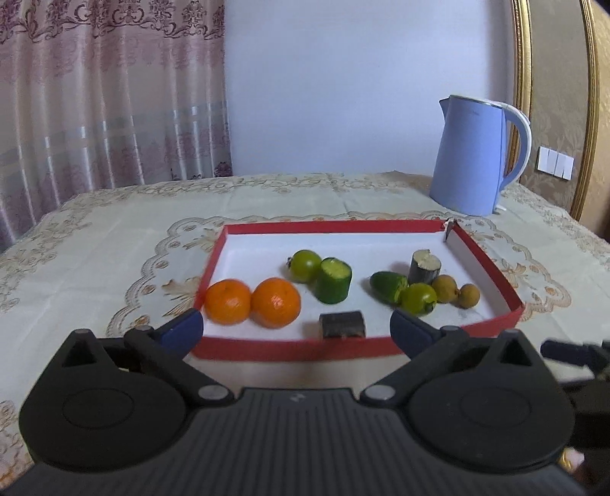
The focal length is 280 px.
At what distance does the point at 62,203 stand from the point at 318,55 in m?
1.093

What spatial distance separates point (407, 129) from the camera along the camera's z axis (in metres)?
1.022

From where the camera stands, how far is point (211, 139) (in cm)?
125.6

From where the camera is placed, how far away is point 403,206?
1.629ft

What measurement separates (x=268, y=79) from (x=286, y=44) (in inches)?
6.97

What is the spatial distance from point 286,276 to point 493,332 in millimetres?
227

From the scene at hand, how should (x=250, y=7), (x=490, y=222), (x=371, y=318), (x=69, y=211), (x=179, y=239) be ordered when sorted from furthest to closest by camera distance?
(x=250, y=7)
(x=69, y=211)
(x=490, y=222)
(x=179, y=239)
(x=371, y=318)

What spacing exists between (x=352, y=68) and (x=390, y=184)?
66.4 centimetres

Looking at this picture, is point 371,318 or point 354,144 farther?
point 354,144

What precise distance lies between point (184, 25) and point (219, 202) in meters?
0.969

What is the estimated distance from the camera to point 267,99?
1.142 metres

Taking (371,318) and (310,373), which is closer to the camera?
(310,373)

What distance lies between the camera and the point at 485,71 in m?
0.748

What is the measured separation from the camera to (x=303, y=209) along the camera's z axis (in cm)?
48.3

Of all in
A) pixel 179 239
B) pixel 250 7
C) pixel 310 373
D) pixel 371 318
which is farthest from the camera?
pixel 250 7

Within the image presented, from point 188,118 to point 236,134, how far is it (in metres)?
0.259

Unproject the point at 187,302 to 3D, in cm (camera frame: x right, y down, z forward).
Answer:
(-11.4, 6.3, 27.7)

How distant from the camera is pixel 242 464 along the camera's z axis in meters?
0.039

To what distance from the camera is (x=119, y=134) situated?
0.790m

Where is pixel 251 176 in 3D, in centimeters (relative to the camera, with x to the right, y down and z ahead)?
(-10.5, -15.2, 64.0)

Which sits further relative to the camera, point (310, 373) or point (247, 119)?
point (247, 119)

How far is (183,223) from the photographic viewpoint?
0.441 m

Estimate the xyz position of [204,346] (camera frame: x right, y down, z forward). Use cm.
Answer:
(-7.2, 8.1, 20.4)
